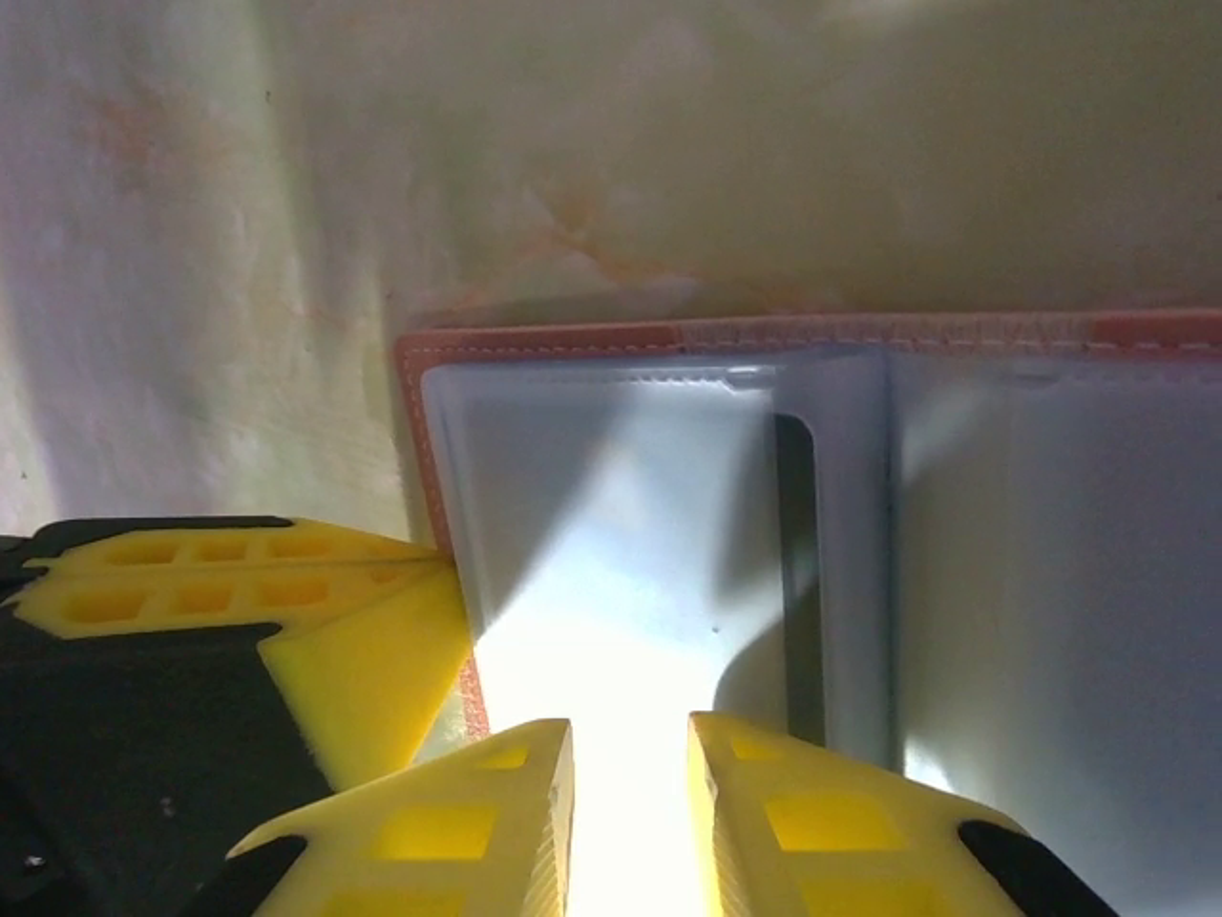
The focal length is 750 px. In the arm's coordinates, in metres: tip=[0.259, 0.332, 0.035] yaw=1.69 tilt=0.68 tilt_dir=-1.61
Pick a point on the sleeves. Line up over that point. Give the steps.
Sleeves: pixel (631, 554)
Where the gripper would land: (691, 695)
Error right in the picture ≈ -0.009 m
Error up in the picture ≈ 0.019 m
Picture right, in the arm's axes = (cos(yaw), sin(yaw)) = (cos(1.69), sin(1.69)) = (-0.119, 0.993)
Picture up, in the arm's axes = (-sin(yaw), cos(yaw)) = (-0.993, -0.119)
Move = error right × picture right + error up × picture up = -0.009 × (-0.119, 0.993) + 0.019 × (-0.993, -0.119) = (-0.018, -0.011) m
Target = tip + move = (0.259, 0.332) + (-0.018, -0.011) = (0.241, 0.321) m
Distance to move = √((-0.018)² + (-0.011)²) = 0.021 m
Lined up before moving (within 0.02 m)? 0.021 ≥ 0.02, so no
